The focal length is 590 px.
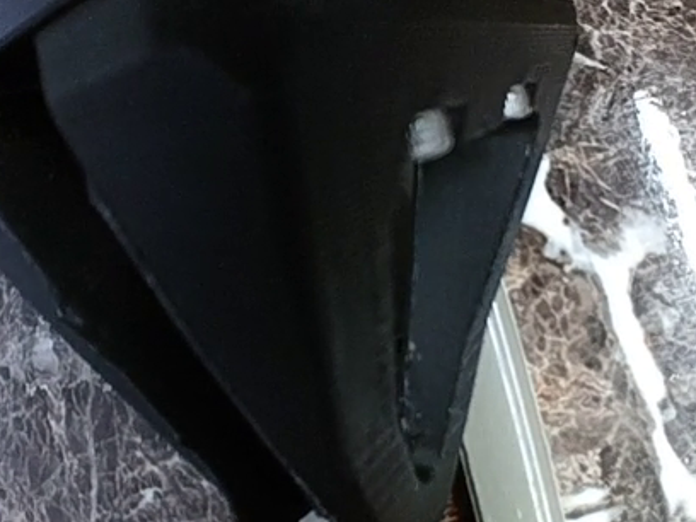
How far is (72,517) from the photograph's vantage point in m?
0.14

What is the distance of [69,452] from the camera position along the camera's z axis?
0.14m

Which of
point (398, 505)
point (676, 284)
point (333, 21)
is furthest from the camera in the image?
point (676, 284)

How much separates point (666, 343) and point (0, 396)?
0.17 meters

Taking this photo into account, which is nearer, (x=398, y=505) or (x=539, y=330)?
(x=398, y=505)

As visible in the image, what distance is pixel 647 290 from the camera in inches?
4.25

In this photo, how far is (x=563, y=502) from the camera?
0.344 ft

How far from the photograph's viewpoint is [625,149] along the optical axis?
114mm

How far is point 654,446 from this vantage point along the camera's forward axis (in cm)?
10.2

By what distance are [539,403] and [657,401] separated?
0.02 m

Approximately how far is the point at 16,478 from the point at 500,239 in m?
0.15

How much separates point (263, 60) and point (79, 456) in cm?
14.3

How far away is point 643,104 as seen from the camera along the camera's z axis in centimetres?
11.5

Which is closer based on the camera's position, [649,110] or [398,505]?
[398,505]

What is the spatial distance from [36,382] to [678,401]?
160mm

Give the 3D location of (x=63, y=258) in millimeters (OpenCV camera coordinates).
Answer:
(-28, 0, 53)

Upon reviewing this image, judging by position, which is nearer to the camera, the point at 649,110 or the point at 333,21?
the point at 333,21

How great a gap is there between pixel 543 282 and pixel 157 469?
0.10 metres

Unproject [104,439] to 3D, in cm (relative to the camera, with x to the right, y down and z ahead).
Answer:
(-6.2, 4.6, 13.7)

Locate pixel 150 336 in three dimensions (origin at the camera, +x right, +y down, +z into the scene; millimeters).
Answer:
(-21, 8, 61)

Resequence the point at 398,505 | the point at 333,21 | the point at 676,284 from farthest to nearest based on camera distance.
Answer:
the point at 676,284 > the point at 398,505 > the point at 333,21

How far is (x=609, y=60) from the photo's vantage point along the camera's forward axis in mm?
119

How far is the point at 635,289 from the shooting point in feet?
0.36
